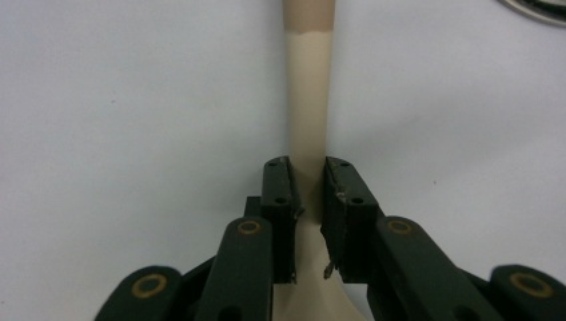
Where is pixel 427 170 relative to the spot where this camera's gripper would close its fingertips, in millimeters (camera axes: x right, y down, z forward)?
(48, -4, 1)

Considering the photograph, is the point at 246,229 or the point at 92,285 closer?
the point at 246,229

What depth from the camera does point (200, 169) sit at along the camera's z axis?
0.102 metres

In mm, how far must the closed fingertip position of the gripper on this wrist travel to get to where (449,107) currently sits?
63

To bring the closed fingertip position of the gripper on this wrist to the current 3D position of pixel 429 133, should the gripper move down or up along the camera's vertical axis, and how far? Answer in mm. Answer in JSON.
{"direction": "up", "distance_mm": 18}

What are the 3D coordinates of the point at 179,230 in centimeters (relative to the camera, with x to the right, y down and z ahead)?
(-3.7, 2.5, 10.3)

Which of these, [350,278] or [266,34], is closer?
[350,278]

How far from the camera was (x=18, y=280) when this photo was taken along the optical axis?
98 mm

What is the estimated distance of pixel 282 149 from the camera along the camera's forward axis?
103 millimetres

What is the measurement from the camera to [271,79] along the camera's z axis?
0.103 m

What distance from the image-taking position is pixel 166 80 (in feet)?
0.323

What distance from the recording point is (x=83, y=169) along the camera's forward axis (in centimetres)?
9.7

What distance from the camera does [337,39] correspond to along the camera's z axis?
106 mm

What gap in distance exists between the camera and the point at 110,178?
99mm

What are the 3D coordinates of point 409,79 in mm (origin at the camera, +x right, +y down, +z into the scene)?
(48, -31, 111)

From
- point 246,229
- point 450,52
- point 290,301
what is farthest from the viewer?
point 450,52

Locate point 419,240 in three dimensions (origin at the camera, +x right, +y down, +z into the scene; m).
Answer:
(0.030, 0.018, 0.064)

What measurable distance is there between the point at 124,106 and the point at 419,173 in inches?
4.39

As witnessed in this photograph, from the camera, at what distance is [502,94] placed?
0.116 m

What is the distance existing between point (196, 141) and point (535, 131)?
13.7cm

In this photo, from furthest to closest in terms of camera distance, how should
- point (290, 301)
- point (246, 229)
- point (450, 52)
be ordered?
1. point (450, 52)
2. point (290, 301)
3. point (246, 229)

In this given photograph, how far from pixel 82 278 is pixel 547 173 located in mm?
187

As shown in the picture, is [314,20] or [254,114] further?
[254,114]

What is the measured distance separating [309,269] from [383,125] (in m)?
0.060

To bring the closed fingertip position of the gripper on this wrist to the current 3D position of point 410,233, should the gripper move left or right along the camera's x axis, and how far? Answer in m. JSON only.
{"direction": "right", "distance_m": 0.020}

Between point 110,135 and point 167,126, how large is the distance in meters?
0.019
